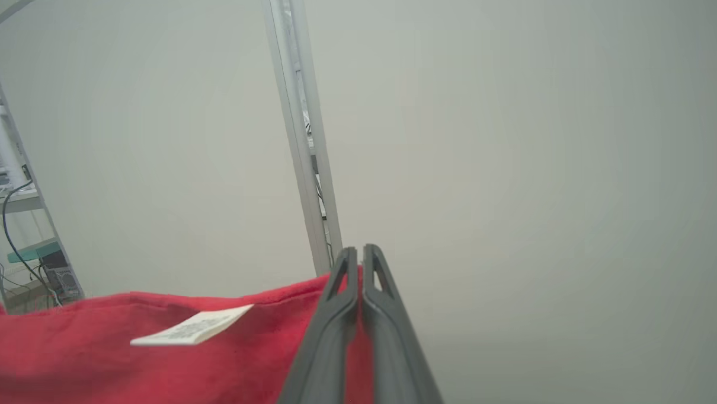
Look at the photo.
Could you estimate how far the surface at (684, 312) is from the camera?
The depth is 426 millimeters.
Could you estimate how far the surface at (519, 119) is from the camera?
The depth is 463 millimeters.
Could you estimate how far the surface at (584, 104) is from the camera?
The depth is 431 millimeters.
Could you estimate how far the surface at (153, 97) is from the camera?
The depth is 648 millimeters.
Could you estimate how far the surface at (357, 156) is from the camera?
The depth is 556 millimeters.
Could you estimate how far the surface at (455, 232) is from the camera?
The depth is 539 millimeters.
